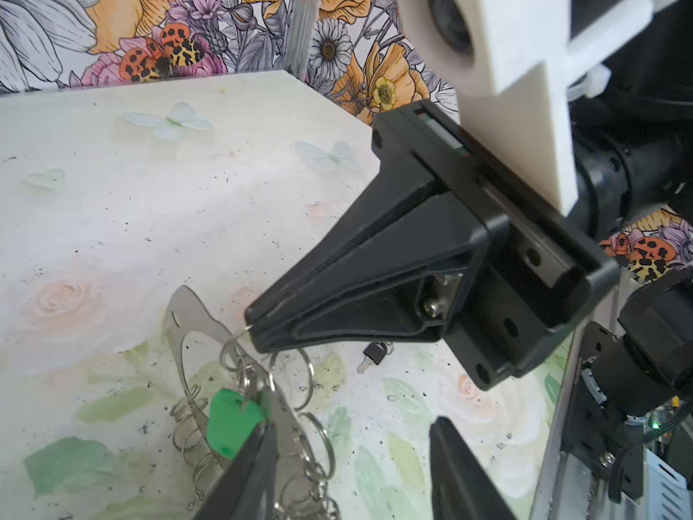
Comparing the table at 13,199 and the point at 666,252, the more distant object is the point at 666,252.
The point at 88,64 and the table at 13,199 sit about 298 mm from each other.
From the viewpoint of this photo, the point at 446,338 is 160 mm away.
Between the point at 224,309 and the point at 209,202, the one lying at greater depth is the point at 209,202.
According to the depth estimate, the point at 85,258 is 346 mm from the camera.
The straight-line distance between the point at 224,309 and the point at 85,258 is 133 mm.
